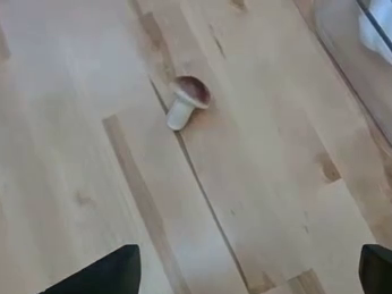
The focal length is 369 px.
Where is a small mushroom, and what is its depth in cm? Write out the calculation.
Location: (189, 99)
Edges: (186, 122), (193, 76)
Size in pixels = √((193 - 186)² + (122 - 76)²) = 47 px
Physical size ≈ 3.0 cm
Depth = focal length × physical size / size in pixels = 369 × 3.0 / 47 = 23.6 cm
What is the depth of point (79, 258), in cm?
24.4
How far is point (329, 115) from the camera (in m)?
0.25
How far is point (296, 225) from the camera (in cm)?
23.7
